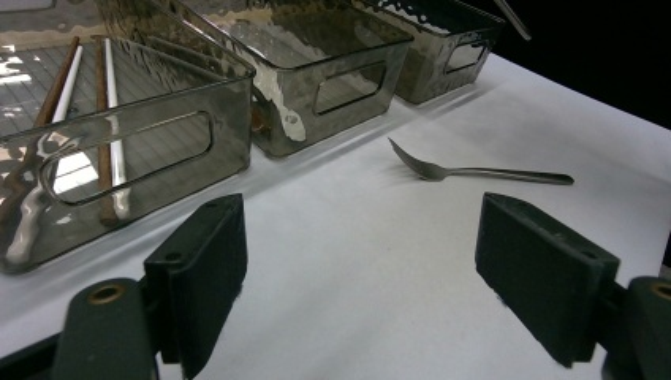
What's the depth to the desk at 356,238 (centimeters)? 22.8 cm or so.
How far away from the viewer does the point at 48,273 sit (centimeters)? Looks like 17.4 cm.
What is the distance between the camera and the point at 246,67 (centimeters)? The depth is 21.2 cm.
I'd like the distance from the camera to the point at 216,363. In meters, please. Its depth is about 0.159 m.
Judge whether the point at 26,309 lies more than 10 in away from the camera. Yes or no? no
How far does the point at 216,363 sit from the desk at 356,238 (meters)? 0.110 m or so.
